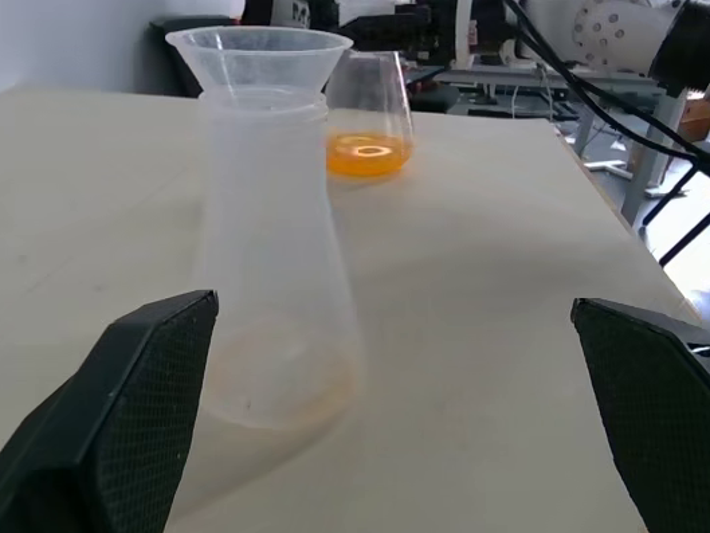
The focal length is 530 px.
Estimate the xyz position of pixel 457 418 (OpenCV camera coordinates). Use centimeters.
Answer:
(4.1, 6.1, 21.2)

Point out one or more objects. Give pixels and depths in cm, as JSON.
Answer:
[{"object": "funnel", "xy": [257, 57], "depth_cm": 14.3}]

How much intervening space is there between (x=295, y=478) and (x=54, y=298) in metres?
0.177

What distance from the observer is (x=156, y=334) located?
7.4 centimetres

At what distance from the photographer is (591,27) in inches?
14.18

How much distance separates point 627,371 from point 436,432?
0.131m

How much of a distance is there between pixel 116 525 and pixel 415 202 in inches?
14.17

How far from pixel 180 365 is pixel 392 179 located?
379mm

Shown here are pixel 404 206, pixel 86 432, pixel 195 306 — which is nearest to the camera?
pixel 86 432

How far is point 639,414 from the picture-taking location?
79 mm

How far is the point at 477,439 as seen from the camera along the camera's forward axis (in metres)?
0.202

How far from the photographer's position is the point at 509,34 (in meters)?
0.390

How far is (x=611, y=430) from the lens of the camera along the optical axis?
8.9 centimetres

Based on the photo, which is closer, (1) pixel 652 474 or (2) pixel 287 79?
(1) pixel 652 474

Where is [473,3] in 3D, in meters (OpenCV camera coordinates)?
(0.086, -0.191, 0.386)

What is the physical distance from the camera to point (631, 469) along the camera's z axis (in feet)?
0.267

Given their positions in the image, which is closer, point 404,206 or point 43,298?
point 43,298

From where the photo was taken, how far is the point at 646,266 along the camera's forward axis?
0.336 meters
